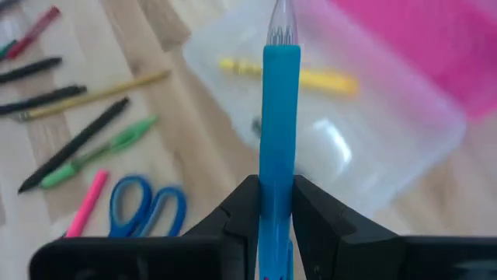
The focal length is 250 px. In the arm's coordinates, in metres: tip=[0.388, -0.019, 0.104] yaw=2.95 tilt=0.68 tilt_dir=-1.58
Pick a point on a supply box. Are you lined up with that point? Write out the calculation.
Supply box: at (388, 148)
Where the gripper would land if lowered straight down: (273, 184)
Error right in the image ≈ 0.094 m
Error up in the image ≈ 0.045 m
Image right, in the arm's axes = (cos(yaw), sin(yaw)) = (cos(2.95), sin(2.95)) = (-0.982, 0.190)
Image up, in the arm's axes = (-sin(yaw), cos(yaw)) = (-0.190, -0.982)
Move = error right · image right + error up · image up = 0.094 · (-0.982, 0.190) + 0.045 · (-0.190, -0.982) = (-0.101, -0.026) m
Goal = tip + move = (0.388, -0.019) + (-0.101, -0.026) = (0.287, -0.045) m
Length of the move = √((-0.101)² + (-0.026)²) = 0.104 m
Lined up (within 0.02 m)? 0.104 ≥ 0.02, so no
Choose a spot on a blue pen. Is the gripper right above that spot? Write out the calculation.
Blue pen: at (277, 117)
Where the gripper would land if lowered straight down: (273, 184)
Error right in the image ≈ 0.003 m
Error up in the image ≈ 0.021 m
Image right, in the arm's axes = (cos(yaw), sin(yaw)) = (cos(2.95), sin(2.95)) = (-0.982, 0.190)
Image up, in the arm's axes = (-sin(yaw), cos(yaw)) = (-0.190, -0.982)
Move = error right · image right + error up · image up = 0.003 · (-0.982, 0.190) + 0.021 · (-0.190, -0.982) = (-0.007, -0.020) m
Goal = tip + move = (0.388, -0.019) + (-0.007, -0.020) = (0.381, -0.039) m
Length of the move = √((-0.007)² + (-0.020)²) = 0.021 m
Lined up (within 0.02 m)? 0.021 ≥ 0.02, so no
